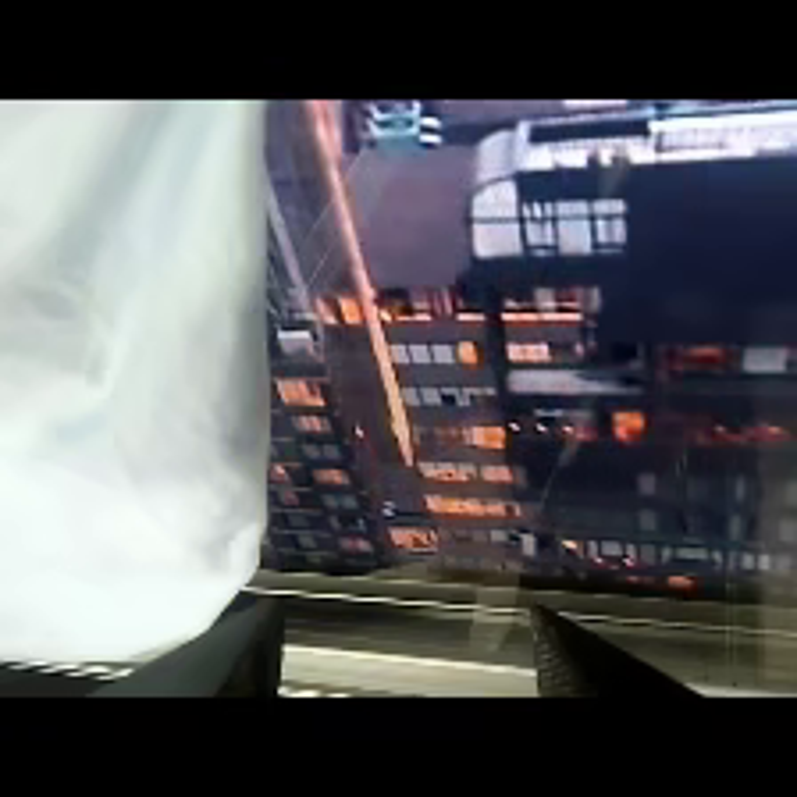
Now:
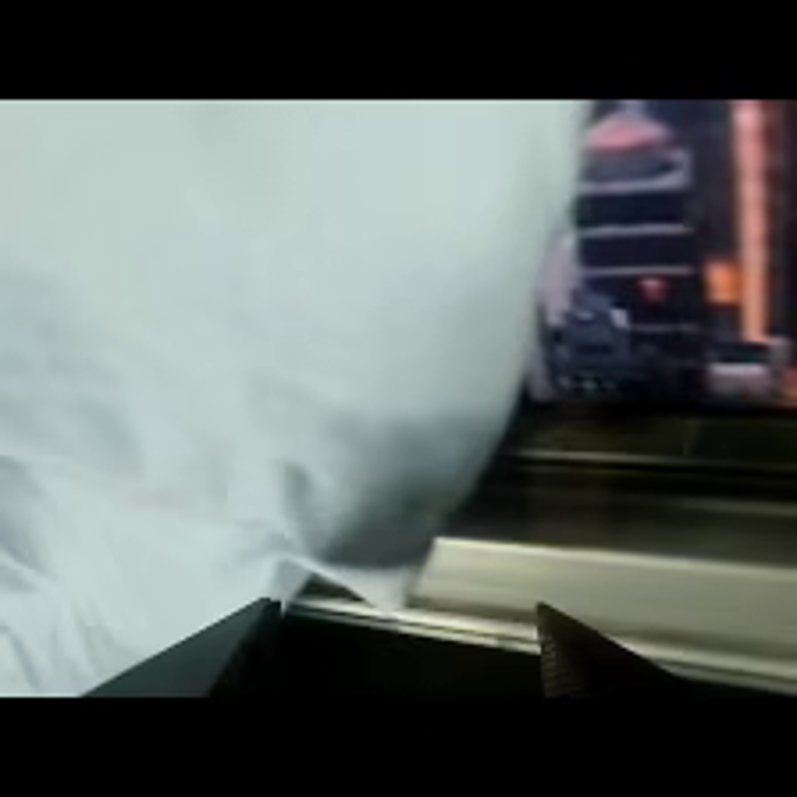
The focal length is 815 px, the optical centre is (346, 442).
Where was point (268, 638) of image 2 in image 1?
on the gripper
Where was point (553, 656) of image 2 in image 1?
on the gripper
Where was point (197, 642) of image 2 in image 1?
on the gripper
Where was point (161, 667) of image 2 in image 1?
on the gripper
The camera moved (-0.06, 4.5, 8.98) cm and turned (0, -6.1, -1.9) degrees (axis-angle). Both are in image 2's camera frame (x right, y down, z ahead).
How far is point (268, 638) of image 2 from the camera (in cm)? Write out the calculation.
Match in image 1: it moves with the camera, so can't triangulate
Depth by eye ≈ 15.5 cm
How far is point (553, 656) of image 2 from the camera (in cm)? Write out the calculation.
Match in image 1: it moves with the camera, so can't triangulate
Depth by eye ≈ 14.7 cm
